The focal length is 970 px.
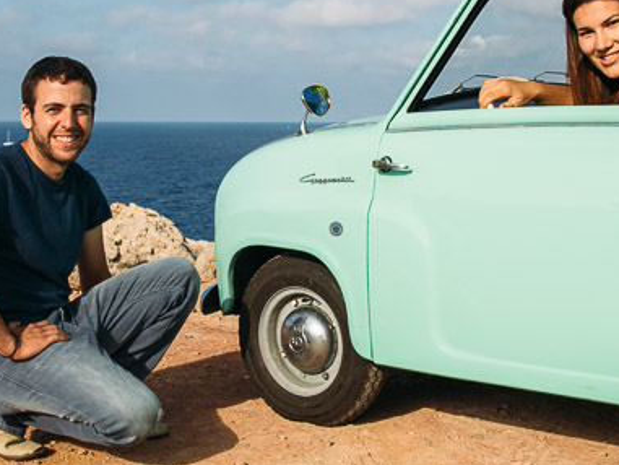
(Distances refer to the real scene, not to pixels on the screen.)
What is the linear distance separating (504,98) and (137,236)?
950cm

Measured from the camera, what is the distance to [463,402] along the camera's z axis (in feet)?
17.0

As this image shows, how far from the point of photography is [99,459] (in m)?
4.47

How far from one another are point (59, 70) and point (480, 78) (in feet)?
6.33

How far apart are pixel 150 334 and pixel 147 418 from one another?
700 mm

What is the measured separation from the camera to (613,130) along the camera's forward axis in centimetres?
371

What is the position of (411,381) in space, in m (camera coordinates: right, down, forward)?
(0.59, 0.85, 5.66)

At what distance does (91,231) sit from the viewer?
4.97 m

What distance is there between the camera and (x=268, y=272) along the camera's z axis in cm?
483

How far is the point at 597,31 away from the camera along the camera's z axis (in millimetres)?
4052

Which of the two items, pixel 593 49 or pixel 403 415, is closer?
pixel 593 49

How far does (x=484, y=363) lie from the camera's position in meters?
4.05

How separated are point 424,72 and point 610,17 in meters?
0.81

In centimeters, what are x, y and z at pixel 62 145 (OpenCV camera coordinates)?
(-112, -39, 439)

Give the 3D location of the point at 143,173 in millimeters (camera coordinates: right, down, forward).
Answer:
(-11567, -4150, 67779)

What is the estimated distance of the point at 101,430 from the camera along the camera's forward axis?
13.9ft

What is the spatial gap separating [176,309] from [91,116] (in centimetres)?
105

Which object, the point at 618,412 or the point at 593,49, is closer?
the point at 593,49

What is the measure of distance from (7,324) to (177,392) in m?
1.35

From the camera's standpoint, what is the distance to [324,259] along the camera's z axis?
178 inches
